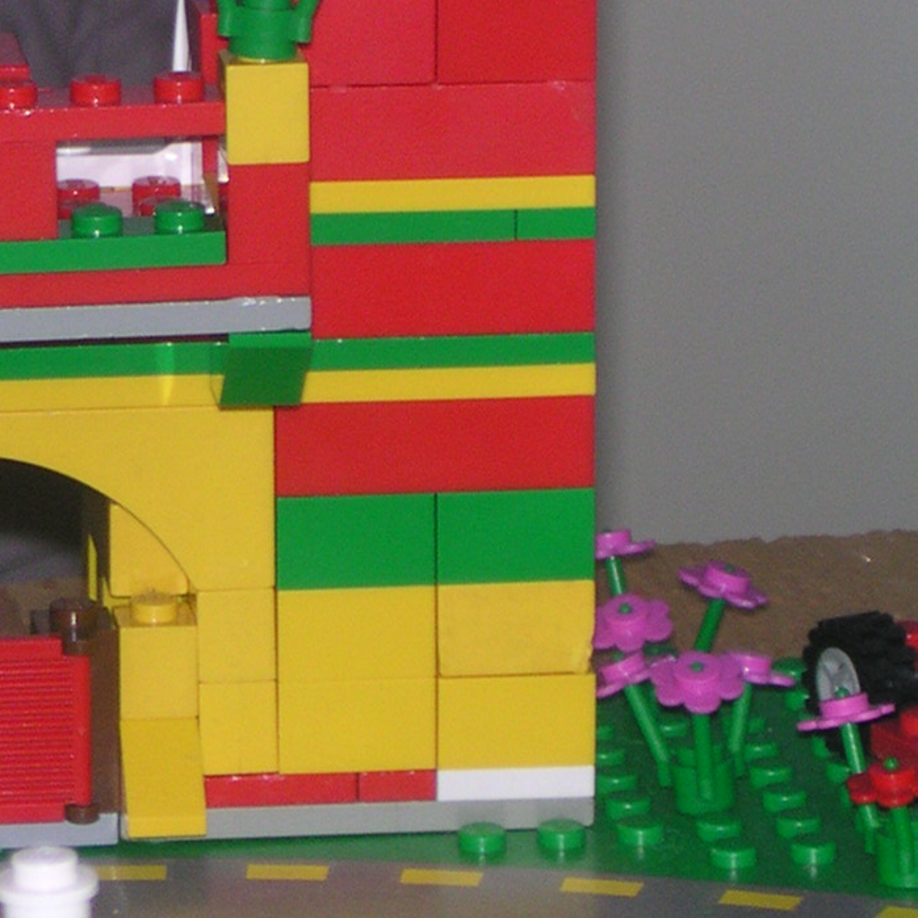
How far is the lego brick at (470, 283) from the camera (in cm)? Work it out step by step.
Edge pixels: (310, 292), (595, 284)
True span ≈ 2.8 cm
Span in the image = √((595 - 310)² + (292 - 284)²) = 285 px
Focal length ≈ 8580 px
Distance from the camera = focal length · true span / span in the image = 8580 · 2.8 / 285 = 84.3 cm
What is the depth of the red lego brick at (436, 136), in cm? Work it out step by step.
Edge pixels: (309, 134), (596, 127)
True span ≈ 2.9 cm
Span in the image = √((596 - 309)² + (134 - 127)²) = 287 px
Distance from the camera = focal length · true span / span in the image = 8580 · 2.9 / 287 = 86.7 cm
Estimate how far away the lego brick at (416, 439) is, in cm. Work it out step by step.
Edge pixels: (275, 451), (592, 441)
True span ≈ 3.2 cm
Span in the image = √((592 - 275)² + (451 - 441)²) = 317 px
Distance from the camera = focal length · true span / span in the image = 8580 · 3.2 / 317 = 86.6 cm
